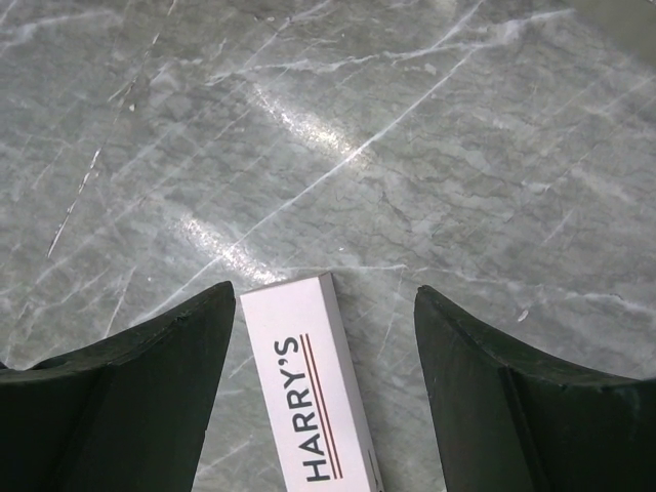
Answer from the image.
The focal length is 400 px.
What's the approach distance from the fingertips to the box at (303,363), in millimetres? 26 millimetres.
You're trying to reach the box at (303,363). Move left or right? Left.
